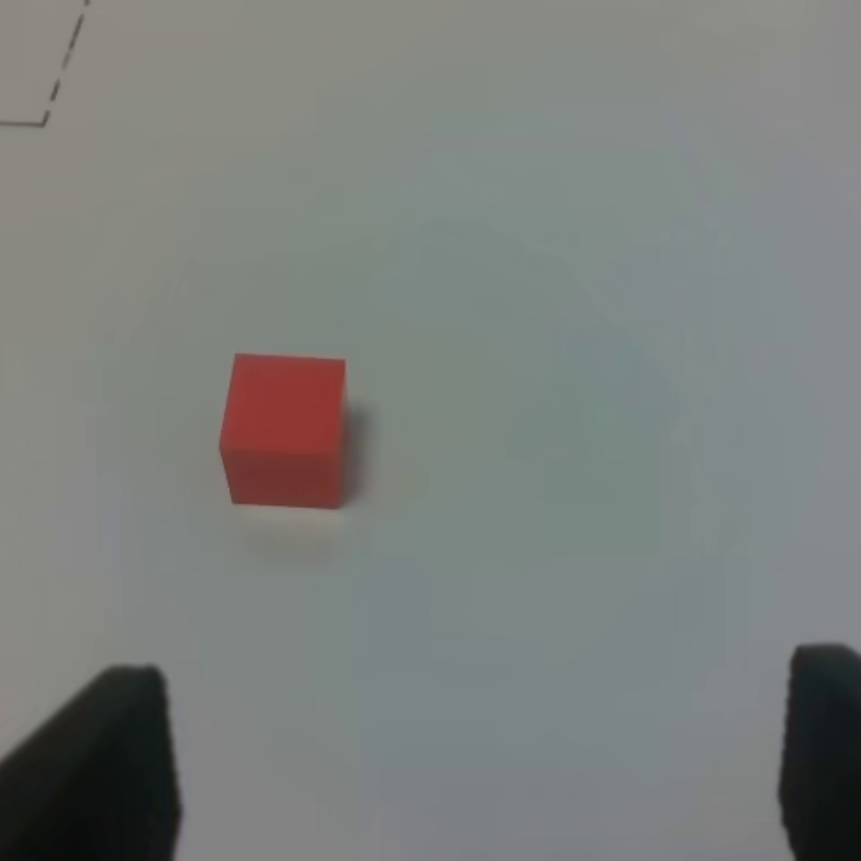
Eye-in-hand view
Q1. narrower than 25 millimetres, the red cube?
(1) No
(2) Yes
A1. 1

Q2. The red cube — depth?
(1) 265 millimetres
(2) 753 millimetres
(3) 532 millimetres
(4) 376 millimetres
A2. 4

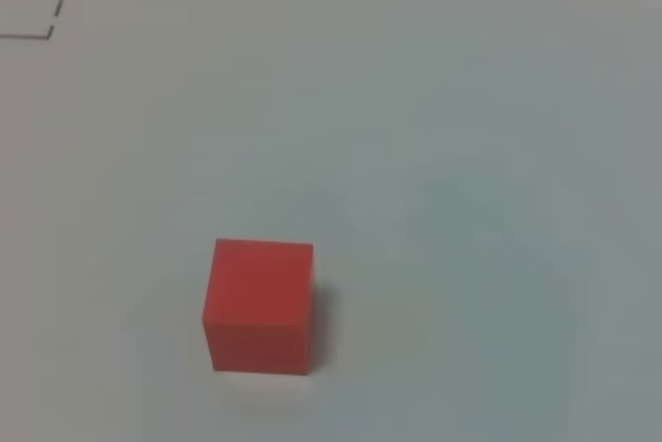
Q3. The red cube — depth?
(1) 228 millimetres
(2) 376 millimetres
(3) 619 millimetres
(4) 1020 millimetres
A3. 2

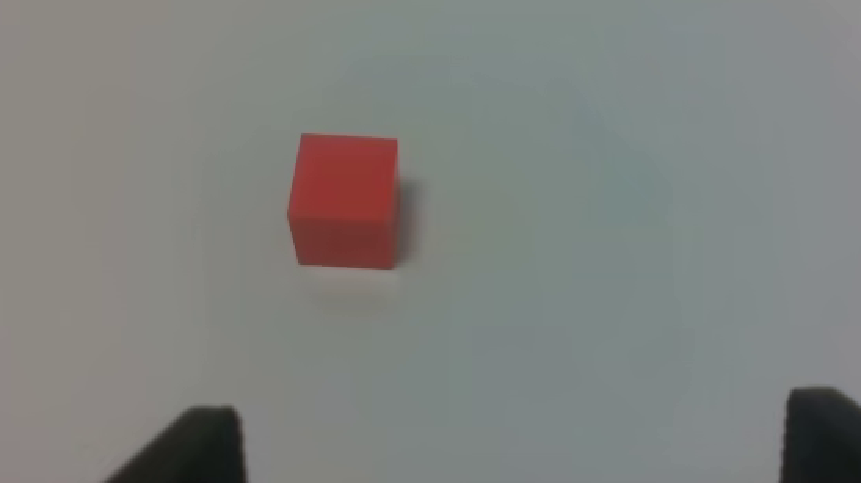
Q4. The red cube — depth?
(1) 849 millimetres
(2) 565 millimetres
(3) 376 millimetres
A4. 3

